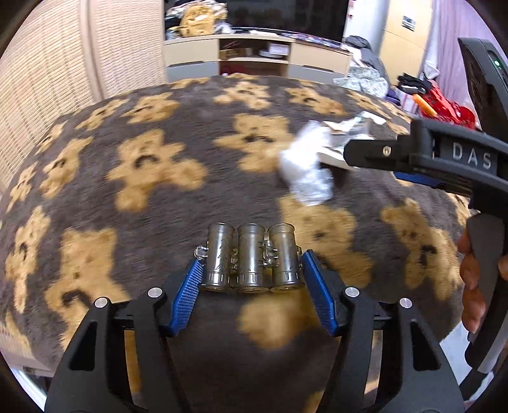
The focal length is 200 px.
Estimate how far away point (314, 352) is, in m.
0.092
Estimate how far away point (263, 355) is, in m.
0.092
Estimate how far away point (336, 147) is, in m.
0.197
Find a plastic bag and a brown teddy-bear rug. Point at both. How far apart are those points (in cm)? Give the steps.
Plastic bag: at (311, 184), depth: about 15.8 cm
Brown teddy-bear rug: at (113, 201), depth: about 15.1 cm
Gap across the image: about 18.2 cm
Depth gap = 15.8 - 15.1 = 0.7 cm
Distance = sqrt(gap across the image^2 + depth gap^2) = sqrt(18.2^2 + 0.7^2) = 18.2 cm
